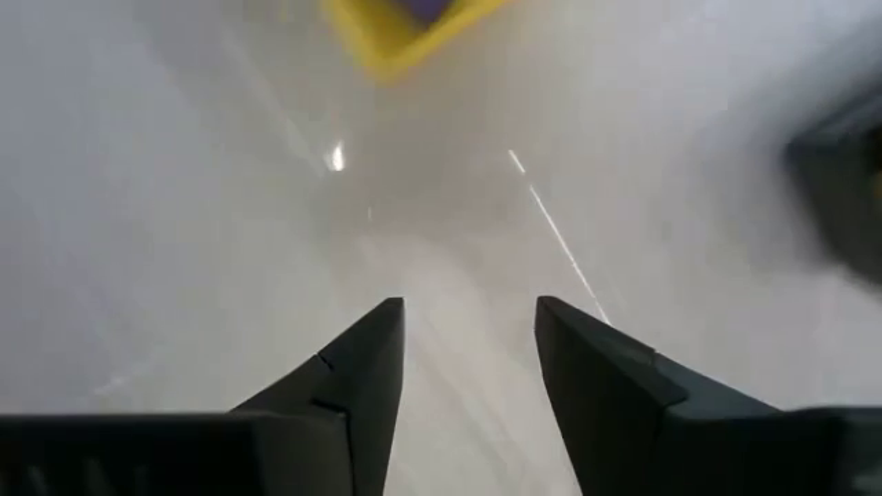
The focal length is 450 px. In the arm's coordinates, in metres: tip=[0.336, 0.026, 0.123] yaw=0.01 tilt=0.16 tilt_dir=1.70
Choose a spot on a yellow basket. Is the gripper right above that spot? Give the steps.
Yellow basket: pixel (387, 40)
Spot straight below the gripper: (462, 230)
Offset right in the image ≈ -0.037 m
Offset up in the image ≈ 0.093 m
Image right, in the arm's axes = (cos(yaw), sin(yaw)) = (cos(0.01), sin(0.01)) = (1.000, 0.010)
Image up, in the arm's axes = (-sin(yaw), cos(yaw)) = (-0.010, 1.000)
Move = offset right × image right + offset up × image up = -0.037 × (1.000, 0.010) + 0.093 × (-0.010, 1.000) = (-0.038, 0.093) m
Goal = tip + move = (0.336, 0.026) + (-0.038, 0.093) = (0.298, 0.119) m
Length of the move = √((-0.038)² + 0.093²) = 0.100 m
Lined up (within 0.02 m)? 0.100 ≥ 0.02, so no
